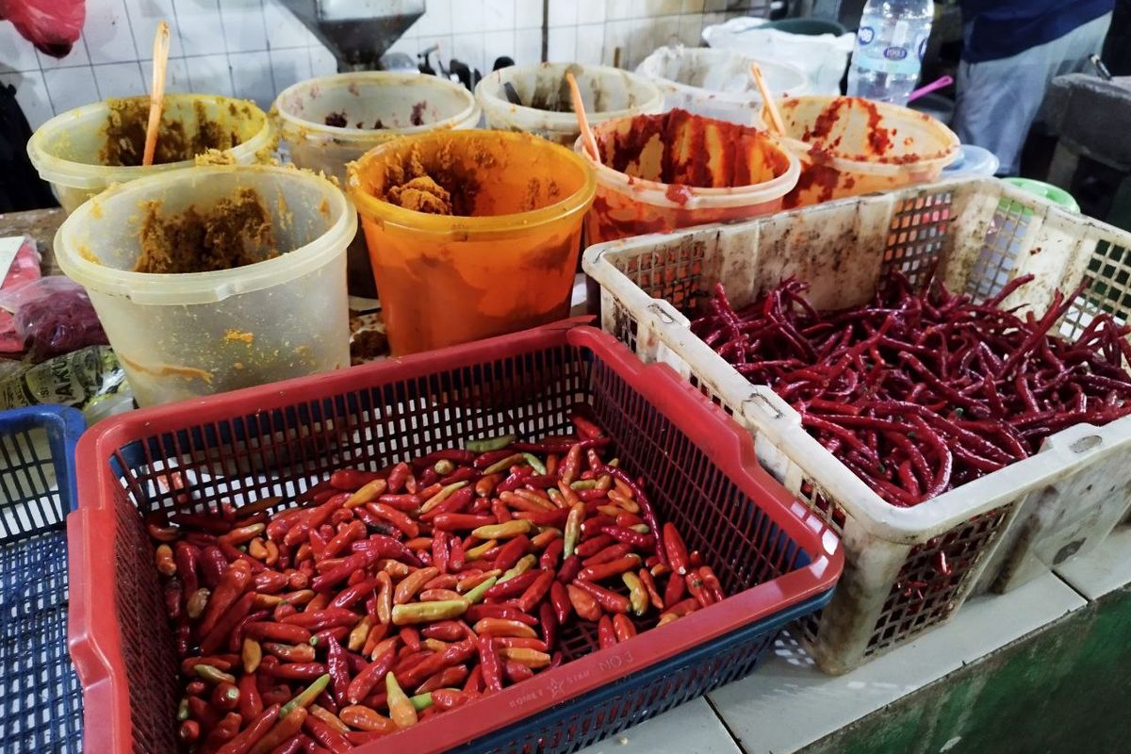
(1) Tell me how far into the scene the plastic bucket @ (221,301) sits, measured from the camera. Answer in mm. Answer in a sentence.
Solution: Relative to the camera, the plastic bucket @ (221,301) sits at a depth of 764 mm.
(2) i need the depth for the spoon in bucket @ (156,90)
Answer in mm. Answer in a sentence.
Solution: The spoon in bucket @ (156,90) sits 916 mm from the camera.
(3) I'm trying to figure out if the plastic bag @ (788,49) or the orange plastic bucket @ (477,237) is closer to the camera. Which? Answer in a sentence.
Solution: Weighing the plastic bag @ (788,49) against the orange plastic bucket @ (477,237) for camera distance, the nearer is the orange plastic bucket.
